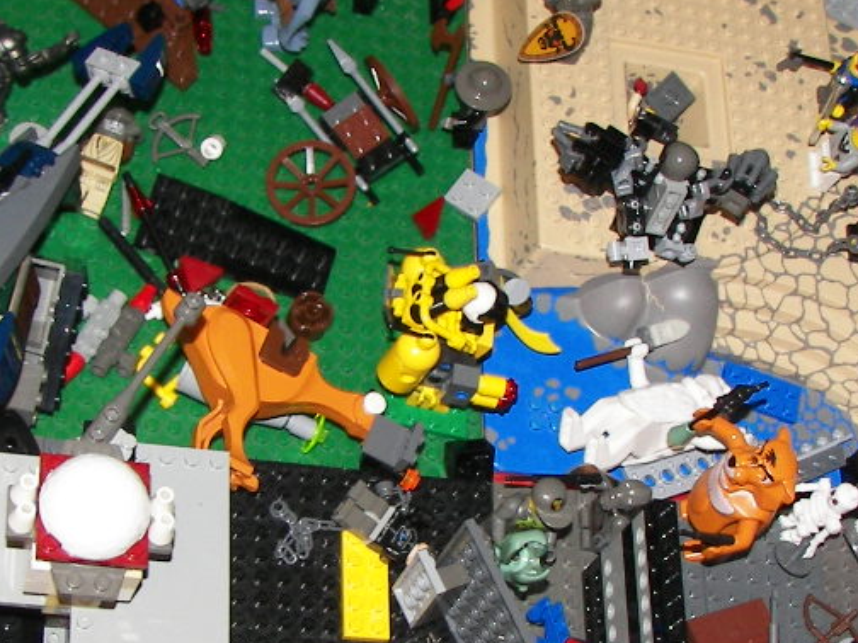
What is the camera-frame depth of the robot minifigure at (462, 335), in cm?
83.6
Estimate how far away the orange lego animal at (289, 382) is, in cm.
79.4
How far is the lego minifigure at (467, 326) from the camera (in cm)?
83.6
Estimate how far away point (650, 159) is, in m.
0.802
